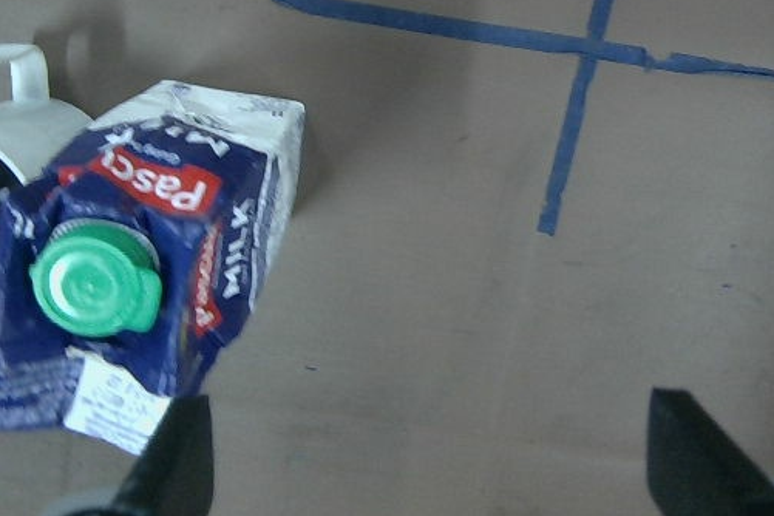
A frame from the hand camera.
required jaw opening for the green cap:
3.4 centimeters
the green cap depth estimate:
20.4 centimeters
